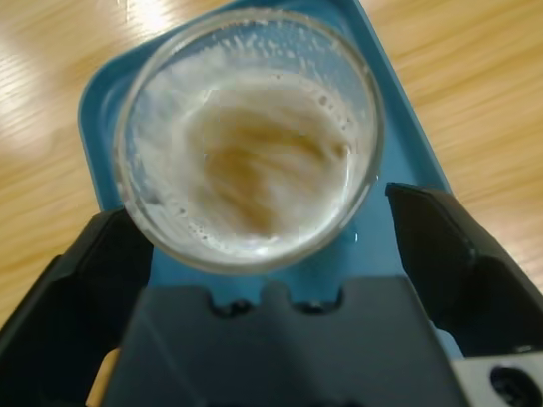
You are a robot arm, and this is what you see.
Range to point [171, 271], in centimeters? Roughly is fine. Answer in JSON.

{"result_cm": 17}

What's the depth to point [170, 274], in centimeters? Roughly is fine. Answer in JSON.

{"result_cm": 17}

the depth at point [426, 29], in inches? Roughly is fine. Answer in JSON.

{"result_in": 7}

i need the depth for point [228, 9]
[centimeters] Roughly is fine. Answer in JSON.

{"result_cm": 18}

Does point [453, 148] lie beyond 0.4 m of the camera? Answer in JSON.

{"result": false}

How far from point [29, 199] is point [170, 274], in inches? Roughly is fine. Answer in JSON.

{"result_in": 4}

